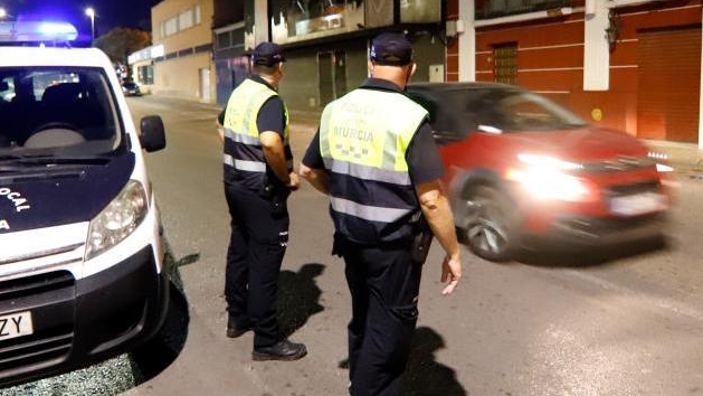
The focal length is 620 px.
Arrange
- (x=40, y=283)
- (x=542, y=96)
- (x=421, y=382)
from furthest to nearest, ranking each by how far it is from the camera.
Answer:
(x=542, y=96), (x=421, y=382), (x=40, y=283)

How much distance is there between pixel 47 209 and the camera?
3.02 meters

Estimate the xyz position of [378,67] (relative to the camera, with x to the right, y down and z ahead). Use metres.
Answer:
(0.12, -0.57, 2.67)

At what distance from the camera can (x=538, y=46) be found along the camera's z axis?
55.8 ft

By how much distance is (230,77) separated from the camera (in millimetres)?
39255

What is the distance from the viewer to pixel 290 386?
11.3ft

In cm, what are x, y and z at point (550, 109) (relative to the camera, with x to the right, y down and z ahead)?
(199, -90, 622)

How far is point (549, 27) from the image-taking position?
16.6 meters

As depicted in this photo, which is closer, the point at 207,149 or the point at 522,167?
the point at 522,167

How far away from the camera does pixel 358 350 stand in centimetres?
275

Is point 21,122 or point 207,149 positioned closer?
point 21,122

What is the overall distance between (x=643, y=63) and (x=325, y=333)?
43.4 ft

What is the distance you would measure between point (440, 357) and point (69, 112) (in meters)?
3.00

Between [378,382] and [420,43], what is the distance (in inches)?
771

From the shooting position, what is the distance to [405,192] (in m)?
2.57

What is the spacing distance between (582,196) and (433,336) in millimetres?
1955

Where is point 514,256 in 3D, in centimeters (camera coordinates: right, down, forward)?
(144, 50, 565)

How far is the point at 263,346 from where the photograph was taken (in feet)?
12.3

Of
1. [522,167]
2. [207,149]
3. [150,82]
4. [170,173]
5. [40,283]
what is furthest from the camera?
[150,82]

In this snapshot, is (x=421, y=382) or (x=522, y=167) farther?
(x=522, y=167)

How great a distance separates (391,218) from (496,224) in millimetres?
3254

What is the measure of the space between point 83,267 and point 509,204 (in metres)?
3.62

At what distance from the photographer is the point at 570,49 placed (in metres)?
16.1
